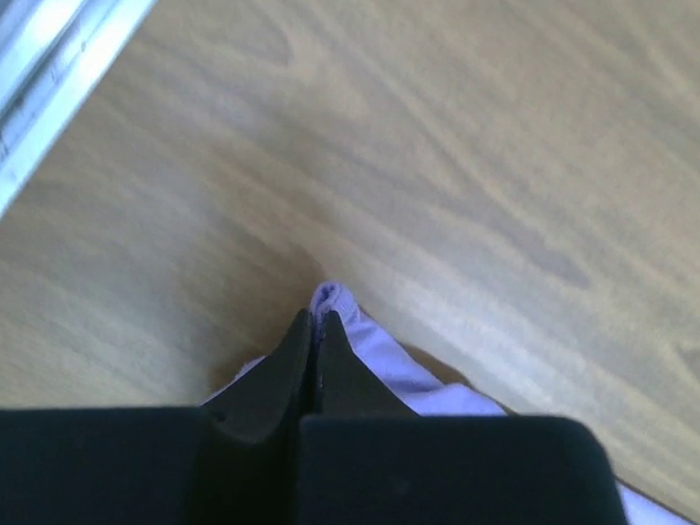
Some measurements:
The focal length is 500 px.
Compared with pixel [217, 36], pixel [642, 152] is farther from the lens by 3 cm.
Of pixel [599, 241] and pixel [98, 331], the camera is farther from pixel [599, 241].
Pixel [560, 55] is at a depth of 17 cm.
The depth of pixel [311, 302] is 17 cm.
From where the picture was taken, pixel [81, 123] is about 15 cm away.
